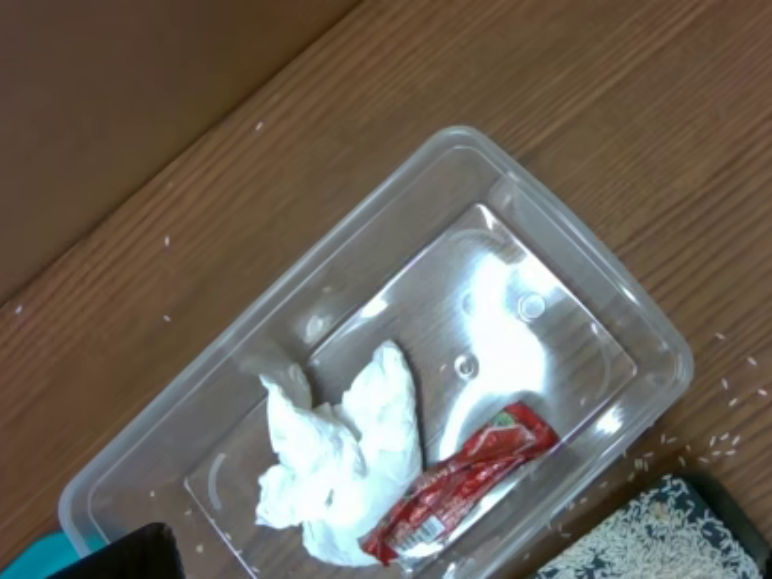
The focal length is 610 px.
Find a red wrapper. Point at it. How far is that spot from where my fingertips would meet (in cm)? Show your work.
Where the fingertips would meet: at (468, 559), depth ~ 9.5 cm
Red wrapper: at (515, 438), depth ~ 38.8 cm
Ahead = object depth - fingertip depth = 38.8 - 9.5 = 29.3 cm
Right of the fingertips ~ 2.9 cm
Down from the fingertips ~ 3.1 cm
Distance = sqrt(ahead**2 + right**2 + down**2) = sqrt(29.3**2 + 2.9**2 + 3.1**2) = 29.6 cm
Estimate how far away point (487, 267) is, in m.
0.415
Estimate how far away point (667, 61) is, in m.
0.425
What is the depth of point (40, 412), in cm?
45.4
